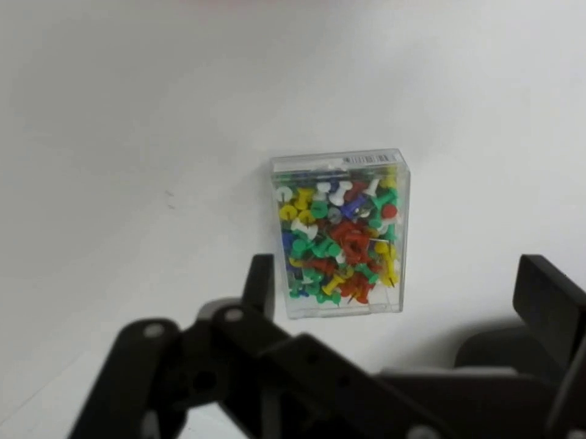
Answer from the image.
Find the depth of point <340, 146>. 228 millimeters
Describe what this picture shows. A clear plastic box of colourful push pins lies on a white surface, with parts of a black gripper visible at the bottom and right.
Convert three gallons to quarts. 12 quarts
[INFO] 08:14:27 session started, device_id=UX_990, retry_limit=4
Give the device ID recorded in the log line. UX_990
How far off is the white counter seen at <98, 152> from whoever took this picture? 230 millimeters
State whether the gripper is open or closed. The gripper is open.
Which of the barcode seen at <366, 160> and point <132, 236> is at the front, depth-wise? the barcode seen at <366, 160>
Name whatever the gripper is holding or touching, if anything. Nothing
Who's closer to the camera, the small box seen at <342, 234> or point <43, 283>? the small box seen at <342, 234>
